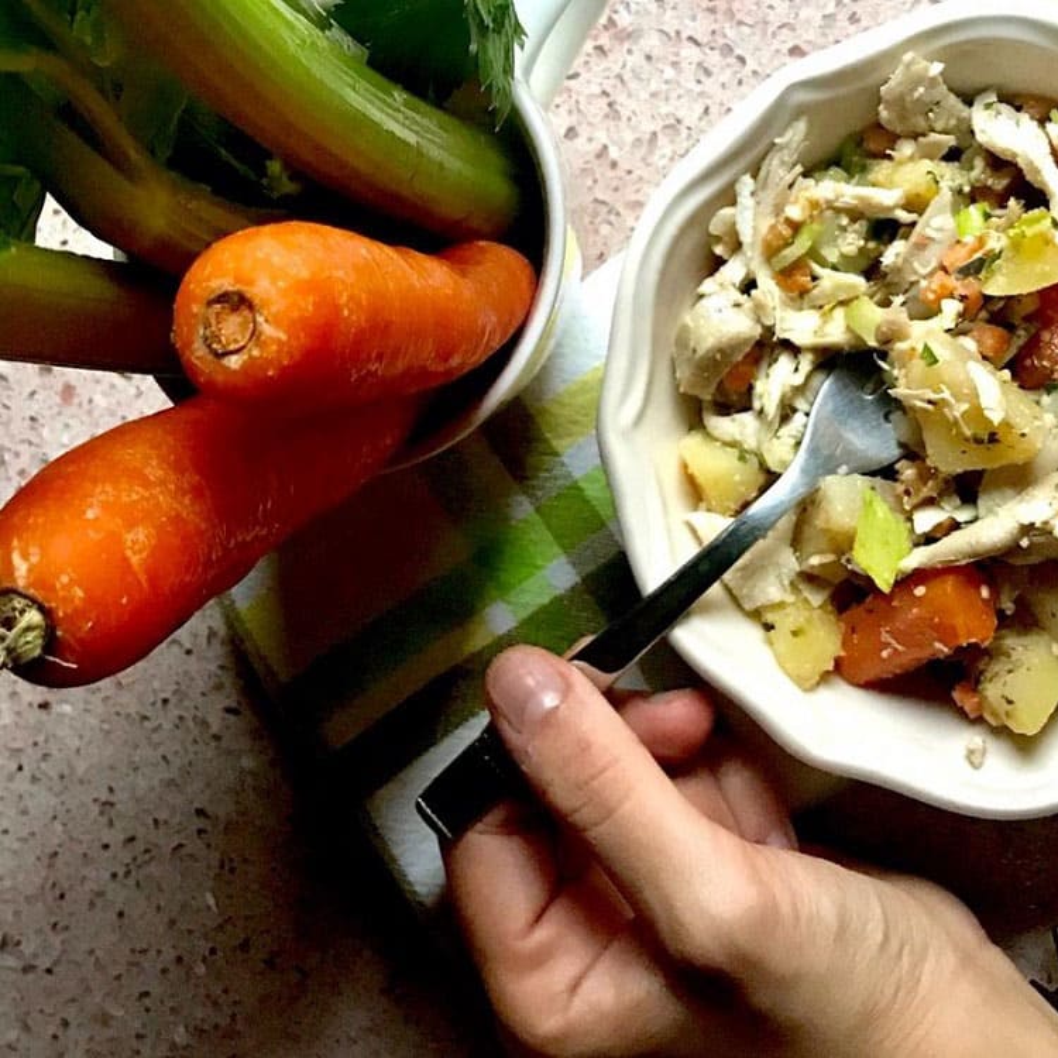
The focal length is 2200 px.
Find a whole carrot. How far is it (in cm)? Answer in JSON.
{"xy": [343, 315], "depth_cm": 43.5}
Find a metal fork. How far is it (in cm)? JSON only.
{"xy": [628, 638], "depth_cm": 52.3}
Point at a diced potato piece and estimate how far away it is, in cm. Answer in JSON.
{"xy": [971, 411], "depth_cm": 50.0}
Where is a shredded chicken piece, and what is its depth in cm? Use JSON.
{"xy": [1022, 148], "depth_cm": 52.0}
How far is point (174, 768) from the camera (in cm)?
59.1
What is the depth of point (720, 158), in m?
0.516
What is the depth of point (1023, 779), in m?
0.528
